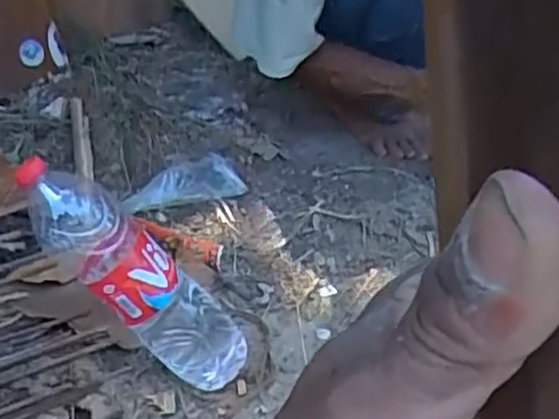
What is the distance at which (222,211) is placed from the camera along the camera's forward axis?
3.355 feet

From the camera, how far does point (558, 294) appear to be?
0.398 feet

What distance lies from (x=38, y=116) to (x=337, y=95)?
1.591 feet

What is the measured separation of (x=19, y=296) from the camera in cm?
78.4

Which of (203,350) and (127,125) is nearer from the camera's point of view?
(203,350)

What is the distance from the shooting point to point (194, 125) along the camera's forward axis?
119.8cm

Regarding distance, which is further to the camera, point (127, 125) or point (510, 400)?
point (127, 125)

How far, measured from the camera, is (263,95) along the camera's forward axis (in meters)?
1.247

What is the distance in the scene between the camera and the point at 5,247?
82.5 cm

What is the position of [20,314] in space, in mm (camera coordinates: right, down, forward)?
(-286, 116, 778)

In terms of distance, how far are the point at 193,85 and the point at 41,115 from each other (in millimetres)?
278

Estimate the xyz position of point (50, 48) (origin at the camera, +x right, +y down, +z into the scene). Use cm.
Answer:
(-45.6, -32.0, 141.8)

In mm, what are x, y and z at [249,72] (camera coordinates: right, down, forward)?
(-52, -235, 1248)

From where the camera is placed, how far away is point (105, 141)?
114.0 cm

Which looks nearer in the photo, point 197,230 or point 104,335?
point 104,335

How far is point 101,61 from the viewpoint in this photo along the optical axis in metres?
1.300

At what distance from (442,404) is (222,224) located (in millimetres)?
878

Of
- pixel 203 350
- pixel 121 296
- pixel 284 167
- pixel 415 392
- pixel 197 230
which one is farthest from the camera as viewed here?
pixel 284 167

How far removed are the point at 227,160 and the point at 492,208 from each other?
3.256 feet

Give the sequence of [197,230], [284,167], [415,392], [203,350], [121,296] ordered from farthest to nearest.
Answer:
1. [284,167]
2. [197,230]
3. [203,350]
4. [121,296]
5. [415,392]

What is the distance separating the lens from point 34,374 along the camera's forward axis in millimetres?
786

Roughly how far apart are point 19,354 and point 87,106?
22.12 inches
